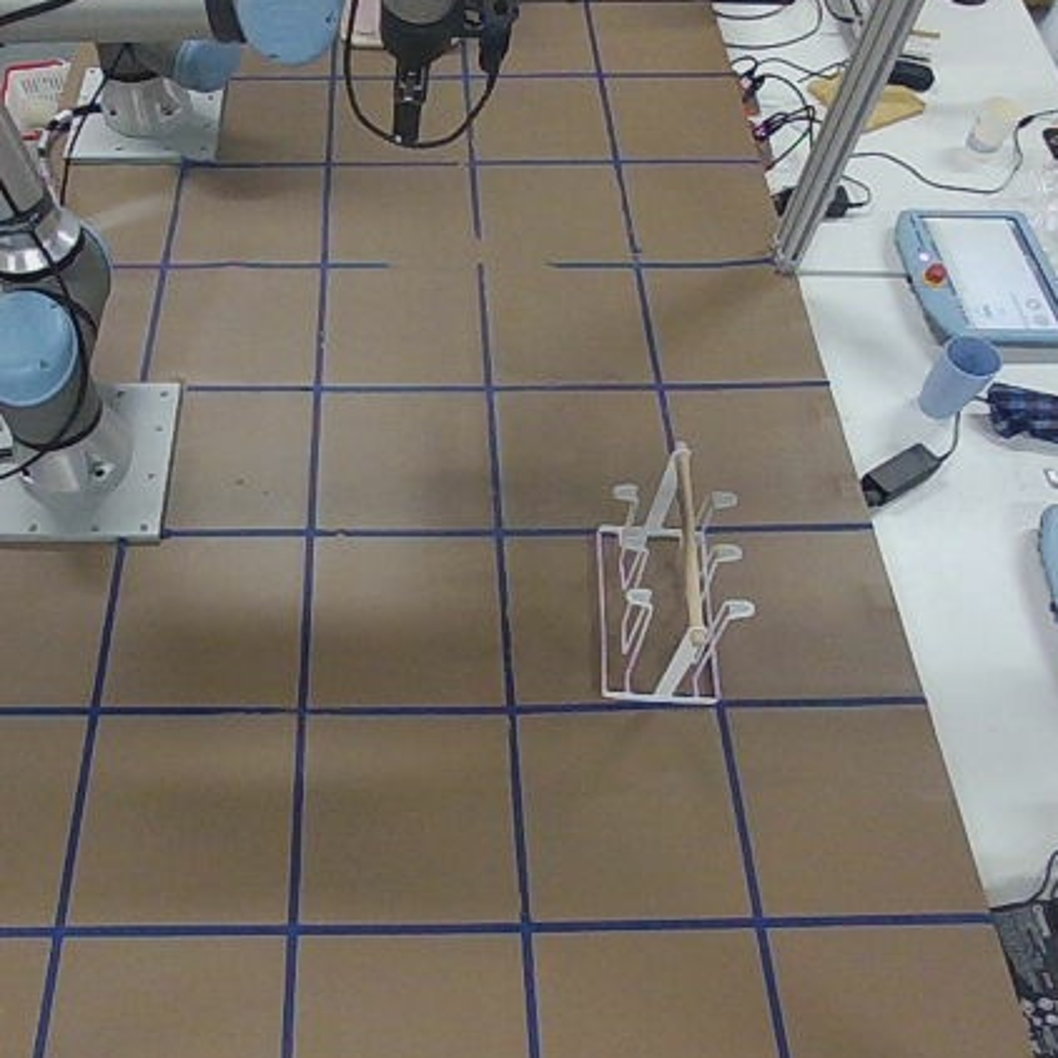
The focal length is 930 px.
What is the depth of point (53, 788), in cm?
102.0
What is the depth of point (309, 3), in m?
0.669
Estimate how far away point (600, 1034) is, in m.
0.894
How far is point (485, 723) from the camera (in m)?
1.052
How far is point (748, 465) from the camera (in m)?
1.224
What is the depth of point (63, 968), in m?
0.928
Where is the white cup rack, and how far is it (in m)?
(663, 623), 1.107 m
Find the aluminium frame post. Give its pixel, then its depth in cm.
(881, 46), 110.6 cm
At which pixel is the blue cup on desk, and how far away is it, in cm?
(968, 362), 131.2 cm
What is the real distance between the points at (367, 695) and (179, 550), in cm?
31.2
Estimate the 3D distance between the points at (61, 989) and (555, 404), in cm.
92.3
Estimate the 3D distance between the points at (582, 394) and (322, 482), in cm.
38.5
